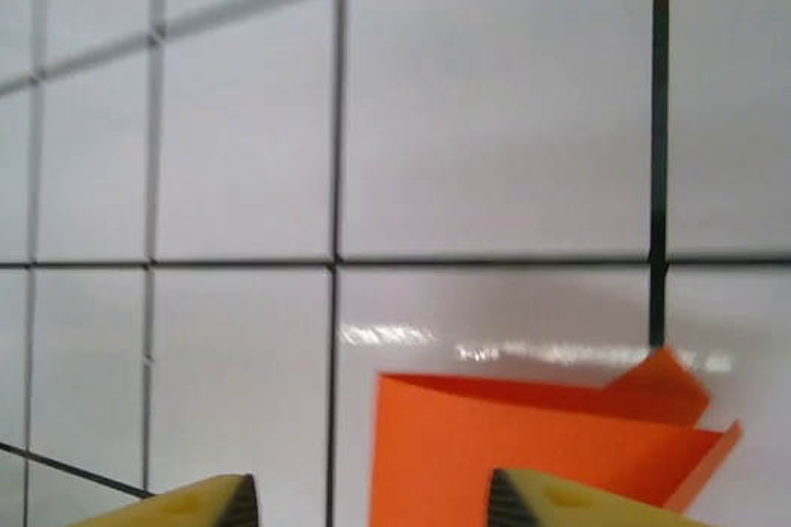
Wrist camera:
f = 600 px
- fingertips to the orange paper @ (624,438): 3.1 inches.
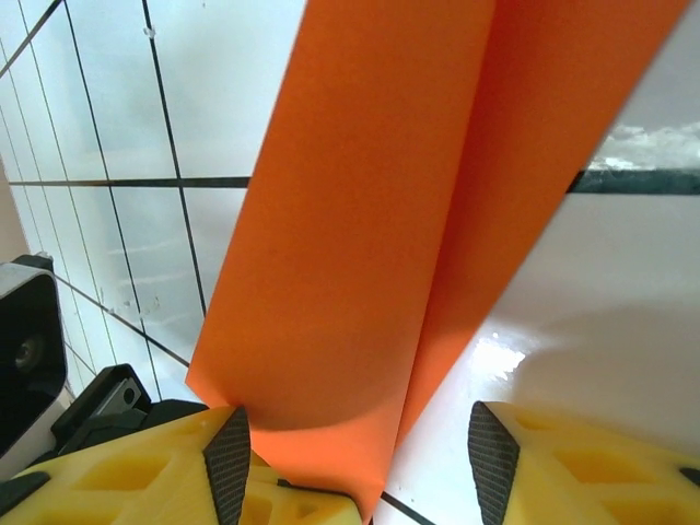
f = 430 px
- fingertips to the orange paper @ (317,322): 1.0 inches.
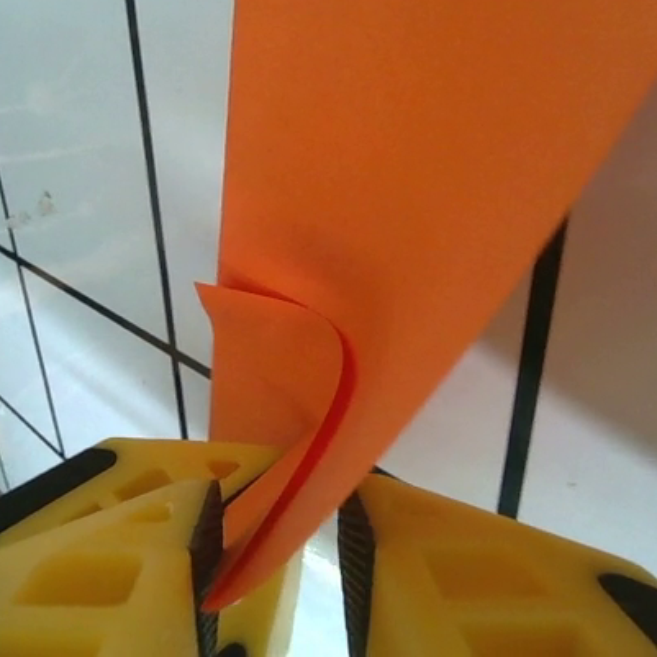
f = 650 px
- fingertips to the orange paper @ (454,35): 2.8 inches.
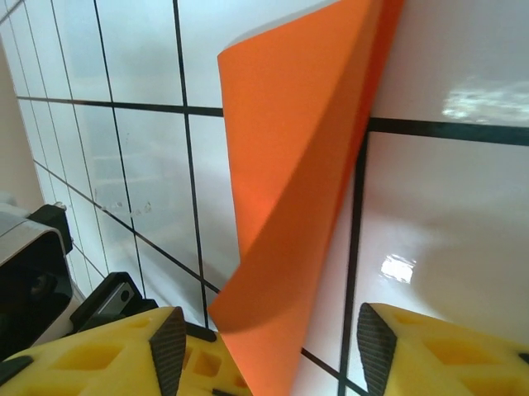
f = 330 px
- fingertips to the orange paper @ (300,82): 2.9 inches.
